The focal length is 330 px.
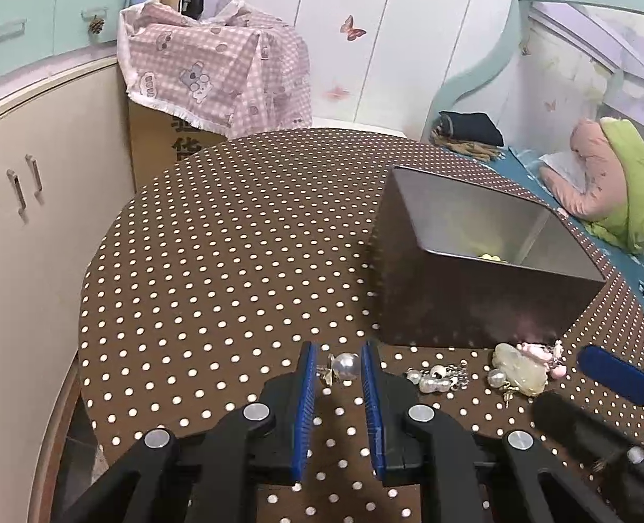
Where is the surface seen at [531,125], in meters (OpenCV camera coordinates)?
(1.235, -0.830, 1.542)

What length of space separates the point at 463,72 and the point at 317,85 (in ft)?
2.560

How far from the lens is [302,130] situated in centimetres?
43.7

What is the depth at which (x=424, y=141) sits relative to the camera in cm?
163.2

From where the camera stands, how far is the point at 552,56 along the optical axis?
1.247 metres

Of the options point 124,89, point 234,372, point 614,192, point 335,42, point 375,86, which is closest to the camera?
point 234,372

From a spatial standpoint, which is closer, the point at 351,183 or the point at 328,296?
the point at 328,296

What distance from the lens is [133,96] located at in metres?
0.761

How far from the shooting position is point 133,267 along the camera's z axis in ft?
0.642

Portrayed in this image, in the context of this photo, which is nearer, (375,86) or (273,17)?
(273,17)

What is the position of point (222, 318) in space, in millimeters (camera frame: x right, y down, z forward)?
(-57, 32, 178)

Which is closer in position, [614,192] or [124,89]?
[124,89]

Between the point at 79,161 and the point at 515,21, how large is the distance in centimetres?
199.1

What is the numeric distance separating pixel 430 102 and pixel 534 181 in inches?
27.38

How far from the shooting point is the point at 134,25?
684 millimetres

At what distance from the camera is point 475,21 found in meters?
1.210

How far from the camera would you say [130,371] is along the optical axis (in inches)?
5.54

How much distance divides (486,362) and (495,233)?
11.3cm

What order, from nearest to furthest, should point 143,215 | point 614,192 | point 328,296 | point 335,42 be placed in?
point 328,296 → point 143,215 → point 614,192 → point 335,42

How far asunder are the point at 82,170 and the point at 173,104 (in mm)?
325

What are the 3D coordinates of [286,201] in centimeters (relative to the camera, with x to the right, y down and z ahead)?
(-3.1, -5.3, 28.5)

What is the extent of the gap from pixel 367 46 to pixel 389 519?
1727 mm

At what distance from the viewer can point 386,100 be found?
1.547 meters
